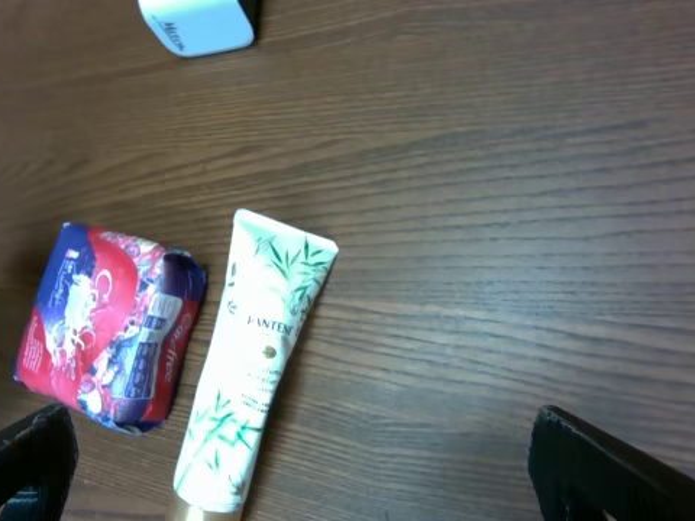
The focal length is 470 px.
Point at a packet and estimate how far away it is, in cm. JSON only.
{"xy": [122, 284], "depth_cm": 32.6}
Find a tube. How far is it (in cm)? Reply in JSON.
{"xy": [280, 261], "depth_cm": 30.4}
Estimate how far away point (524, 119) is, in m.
0.305
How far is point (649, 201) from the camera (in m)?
0.268
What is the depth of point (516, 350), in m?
0.278
